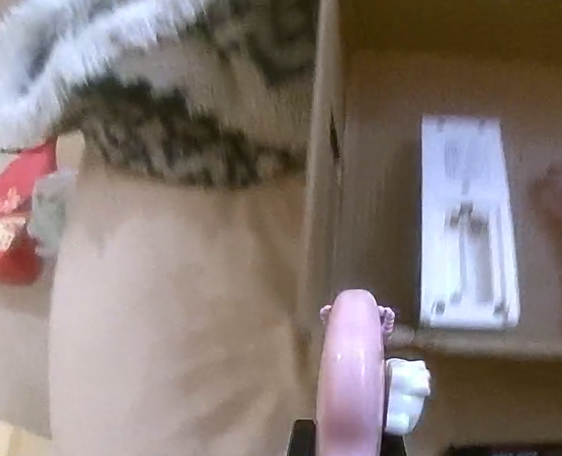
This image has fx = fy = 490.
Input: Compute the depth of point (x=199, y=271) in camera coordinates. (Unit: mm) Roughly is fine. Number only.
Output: 282
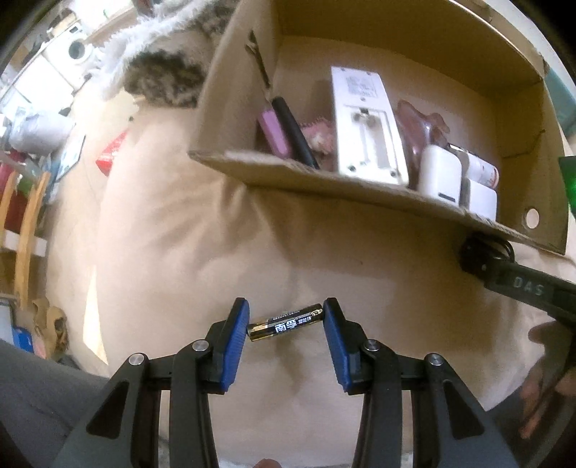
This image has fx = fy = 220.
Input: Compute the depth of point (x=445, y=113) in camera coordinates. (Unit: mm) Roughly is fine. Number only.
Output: 146
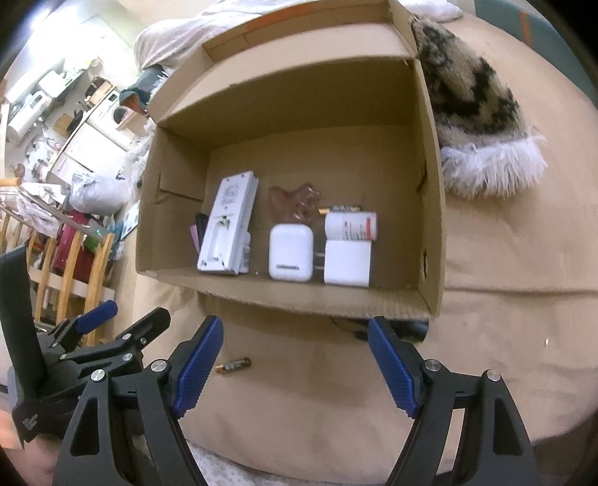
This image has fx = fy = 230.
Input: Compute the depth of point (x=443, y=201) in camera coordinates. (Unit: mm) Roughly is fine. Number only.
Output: 105
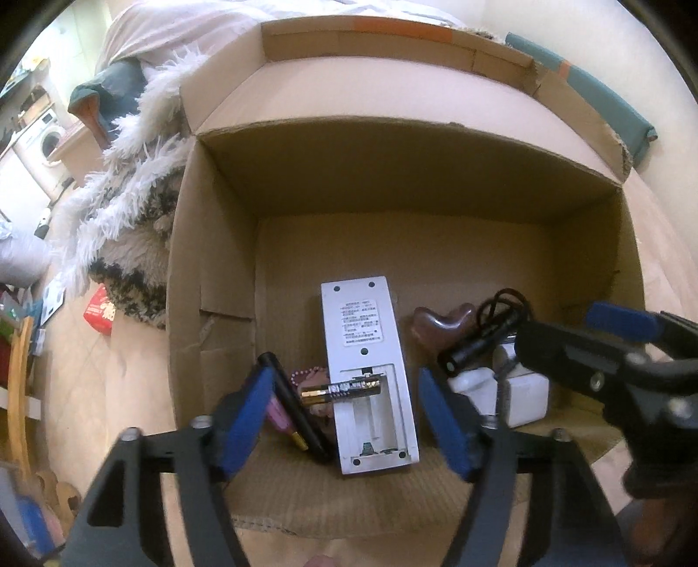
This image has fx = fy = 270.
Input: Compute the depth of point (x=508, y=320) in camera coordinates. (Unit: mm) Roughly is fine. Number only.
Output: 172
